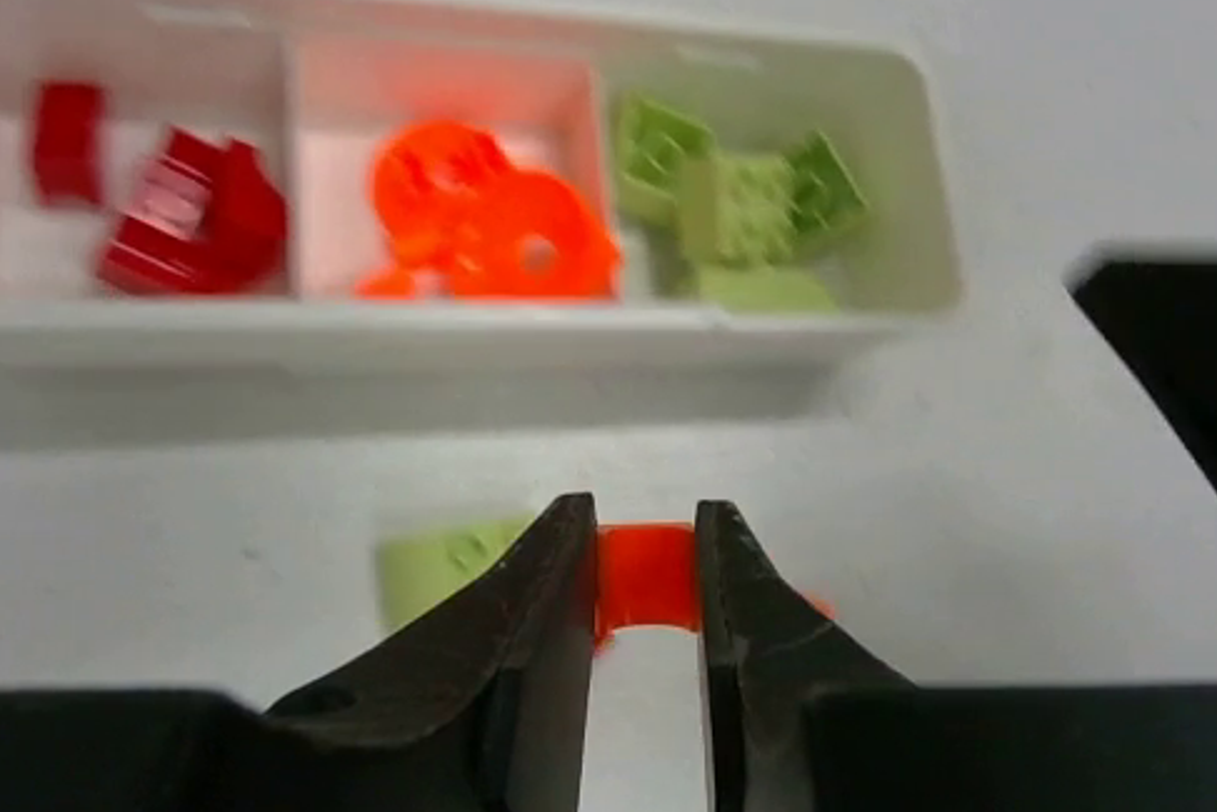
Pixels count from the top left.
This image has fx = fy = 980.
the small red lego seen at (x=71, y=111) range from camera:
265 mm
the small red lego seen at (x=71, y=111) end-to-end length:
35 mm
